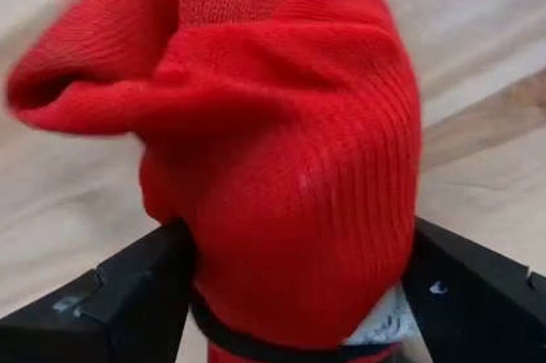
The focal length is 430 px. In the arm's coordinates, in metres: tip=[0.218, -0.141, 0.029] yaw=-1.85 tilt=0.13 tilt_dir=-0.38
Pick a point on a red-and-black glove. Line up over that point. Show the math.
Red-and-black glove: at (278, 159)
Going straight down, the gripper lands at: (295, 237)
Gap right in the image ≈ -0.006 m
Gap up in the image ≈ 0.025 m
Image right, in the arm's axes = (cos(yaw), sin(yaw)) = (cos(-1.85), sin(-1.85)) = (-0.276, -0.961)
Image up, in the arm's axes = (-sin(yaw), cos(yaw)) = (0.961, -0.276)
Move = gap right · image right + gap up · image up = -0.006 · (-0.276, -0.961) + 0.025 · (0.961, -0.276) = (0.026, -0.001) m
New position = tip + move = (0.218, -0.141) + (0.026, -0.001) = (0.244, -0.142) m
Length of the move = √(0.026² + (-0.001)²) = 0.026 m
Lined up before moving (within 0.02 m)? 0.026 ≥ 0.02, so no
